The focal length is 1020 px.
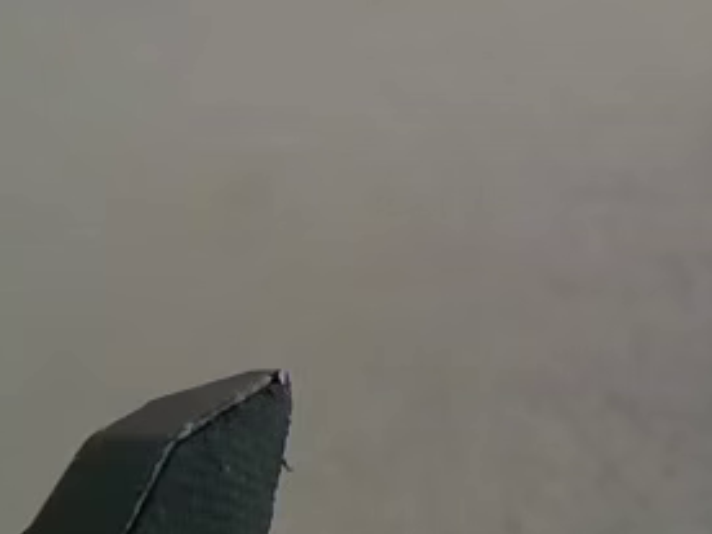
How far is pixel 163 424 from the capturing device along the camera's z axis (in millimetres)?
82

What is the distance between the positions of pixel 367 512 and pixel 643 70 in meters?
0.189

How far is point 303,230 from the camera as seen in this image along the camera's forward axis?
0.758 feet

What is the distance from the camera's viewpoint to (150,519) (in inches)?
2.82

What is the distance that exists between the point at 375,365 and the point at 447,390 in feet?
0.049

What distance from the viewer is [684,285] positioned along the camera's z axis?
22.4 centimetres

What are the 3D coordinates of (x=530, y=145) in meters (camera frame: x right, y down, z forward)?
(0.045, -0.032, 0.265)

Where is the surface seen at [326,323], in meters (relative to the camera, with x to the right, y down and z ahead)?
(-0.005, 0.012, 0.208)

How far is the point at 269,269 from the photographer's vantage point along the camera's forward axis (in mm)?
220

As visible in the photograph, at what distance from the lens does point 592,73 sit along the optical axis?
0.989 ft

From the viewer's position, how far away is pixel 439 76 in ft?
0.964

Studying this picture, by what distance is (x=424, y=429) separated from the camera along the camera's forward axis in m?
0.187

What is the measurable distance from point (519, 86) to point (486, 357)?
0.114 metres

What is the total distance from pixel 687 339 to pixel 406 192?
7.5cm

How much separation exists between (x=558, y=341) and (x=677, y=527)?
4.9cm

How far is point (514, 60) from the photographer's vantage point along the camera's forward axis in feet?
0.998

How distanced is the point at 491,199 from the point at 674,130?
0.228ft

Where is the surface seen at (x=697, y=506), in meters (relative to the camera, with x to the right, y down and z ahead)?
(0.060, 0.043, 0.174)
